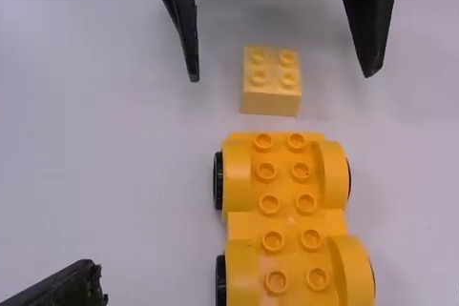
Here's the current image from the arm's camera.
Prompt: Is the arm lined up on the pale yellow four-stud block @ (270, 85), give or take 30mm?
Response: Yes.

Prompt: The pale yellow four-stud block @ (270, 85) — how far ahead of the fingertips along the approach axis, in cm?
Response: About 12.7cm.

